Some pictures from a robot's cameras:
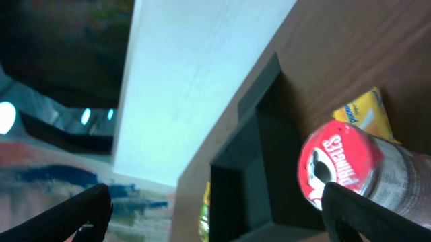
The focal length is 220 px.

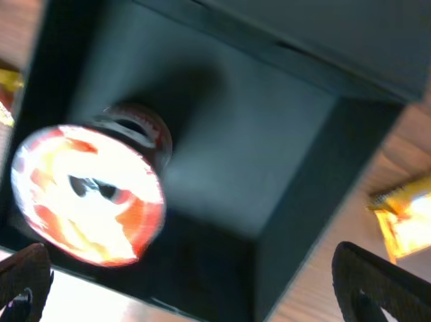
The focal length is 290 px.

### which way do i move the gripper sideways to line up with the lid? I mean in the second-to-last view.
Right.

